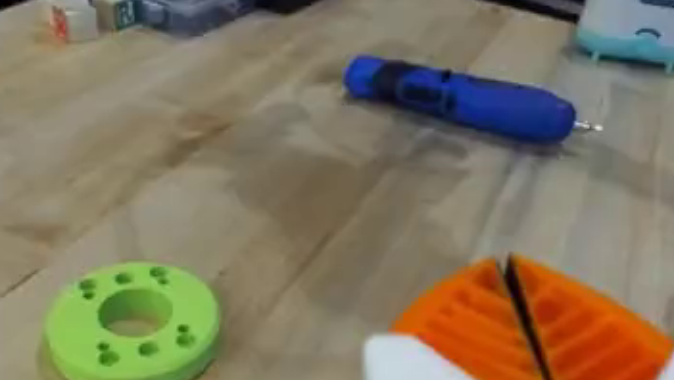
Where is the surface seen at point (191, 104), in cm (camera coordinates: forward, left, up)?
(61.2, 12.6, 7.3)

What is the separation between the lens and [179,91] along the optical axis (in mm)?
631

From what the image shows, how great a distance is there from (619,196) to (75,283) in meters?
0.416

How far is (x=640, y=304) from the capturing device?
0.451m

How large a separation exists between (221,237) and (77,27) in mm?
337

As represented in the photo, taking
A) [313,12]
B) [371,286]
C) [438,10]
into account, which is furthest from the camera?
[438,10]

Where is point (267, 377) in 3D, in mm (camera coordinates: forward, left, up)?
(362, 36, -99)

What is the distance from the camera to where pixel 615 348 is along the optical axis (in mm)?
135

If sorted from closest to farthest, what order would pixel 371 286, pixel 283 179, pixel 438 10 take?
pixel 371 286
pixel 283 179
pixel 438 10

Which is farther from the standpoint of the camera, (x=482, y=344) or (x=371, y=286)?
(x=371, y=286)

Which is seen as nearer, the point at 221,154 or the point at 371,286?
the point at 371,286

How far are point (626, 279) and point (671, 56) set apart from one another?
1.379 feet

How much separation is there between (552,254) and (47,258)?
332 mm

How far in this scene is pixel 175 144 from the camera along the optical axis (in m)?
0.550

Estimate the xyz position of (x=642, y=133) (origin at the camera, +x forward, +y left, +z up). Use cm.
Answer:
(67.1, -29.0, 5.3)

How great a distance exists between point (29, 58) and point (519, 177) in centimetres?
44.8

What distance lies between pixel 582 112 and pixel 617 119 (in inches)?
1.32

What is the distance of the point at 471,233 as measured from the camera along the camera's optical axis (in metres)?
0.496

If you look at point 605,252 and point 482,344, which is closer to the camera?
point 482,344

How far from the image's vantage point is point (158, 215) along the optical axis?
1.543ft

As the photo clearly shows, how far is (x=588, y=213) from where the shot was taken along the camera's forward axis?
0.537 metres

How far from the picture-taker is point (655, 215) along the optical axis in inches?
21.48

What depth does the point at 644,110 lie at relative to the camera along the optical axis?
716 millimetres
